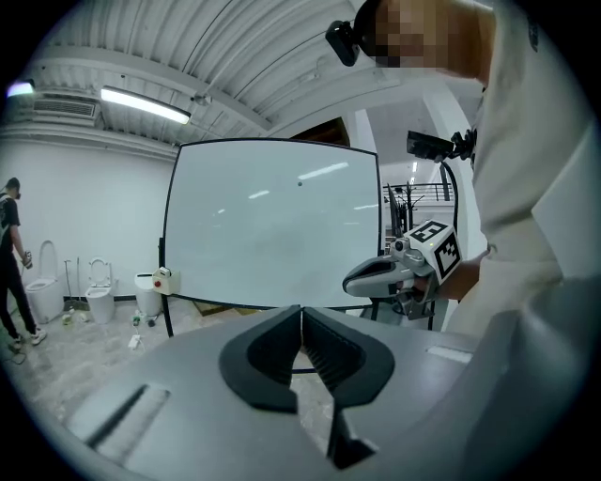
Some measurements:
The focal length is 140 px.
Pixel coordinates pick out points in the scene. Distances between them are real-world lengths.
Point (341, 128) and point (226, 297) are 88 inches apart.
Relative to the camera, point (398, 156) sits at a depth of 161 inches.
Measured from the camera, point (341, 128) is 63 inches away.
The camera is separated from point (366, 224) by 28 inches.
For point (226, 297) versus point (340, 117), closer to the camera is point (226, 297).
